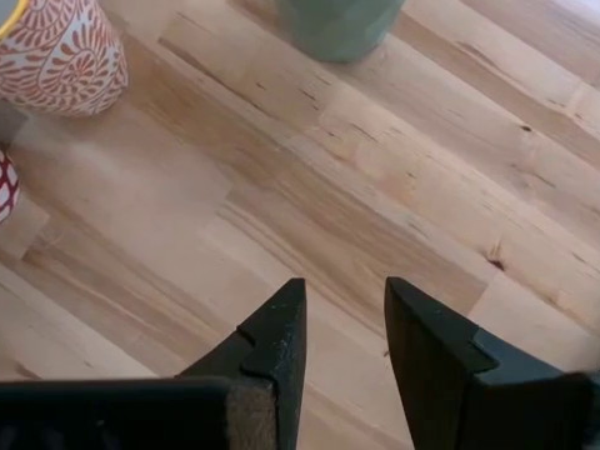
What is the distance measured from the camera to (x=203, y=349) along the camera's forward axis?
0.26 m

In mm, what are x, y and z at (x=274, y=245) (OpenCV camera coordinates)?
(-16, 13, 261)

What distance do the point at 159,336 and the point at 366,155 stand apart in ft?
0.58

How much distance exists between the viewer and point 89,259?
0.868ft

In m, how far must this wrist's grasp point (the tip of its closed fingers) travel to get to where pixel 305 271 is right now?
0.15

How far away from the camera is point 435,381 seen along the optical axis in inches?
2.86

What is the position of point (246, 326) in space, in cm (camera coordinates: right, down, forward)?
(-1.0, 1.9, 7.7)

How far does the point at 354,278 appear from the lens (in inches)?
10.16

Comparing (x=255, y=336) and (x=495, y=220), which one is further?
(x=495, y=220)

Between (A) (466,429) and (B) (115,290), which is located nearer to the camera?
(A) (466,429)

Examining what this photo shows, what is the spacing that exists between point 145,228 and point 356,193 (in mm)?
137

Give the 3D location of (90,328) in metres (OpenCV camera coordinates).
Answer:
(-0.134, 0.066, 0.262)

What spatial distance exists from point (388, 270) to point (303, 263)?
0.178 ft

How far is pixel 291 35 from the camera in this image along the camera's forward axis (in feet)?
0.85

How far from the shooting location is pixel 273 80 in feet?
0.87

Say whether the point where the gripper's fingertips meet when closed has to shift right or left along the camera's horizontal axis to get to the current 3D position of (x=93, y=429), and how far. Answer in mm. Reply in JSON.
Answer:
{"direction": "left", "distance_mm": 32}

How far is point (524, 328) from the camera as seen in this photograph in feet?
0.83

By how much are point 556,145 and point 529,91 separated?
0.128 ft

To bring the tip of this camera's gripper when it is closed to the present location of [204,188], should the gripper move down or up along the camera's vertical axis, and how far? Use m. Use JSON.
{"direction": "up", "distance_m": 0.042}

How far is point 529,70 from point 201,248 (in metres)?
0.24

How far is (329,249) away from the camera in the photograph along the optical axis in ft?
0.85

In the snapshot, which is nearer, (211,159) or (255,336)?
(255,336)

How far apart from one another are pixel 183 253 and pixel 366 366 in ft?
0.45

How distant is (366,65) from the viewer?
0.864 feet

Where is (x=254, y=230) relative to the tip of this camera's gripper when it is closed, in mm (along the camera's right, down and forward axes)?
(-43, -15, 153)
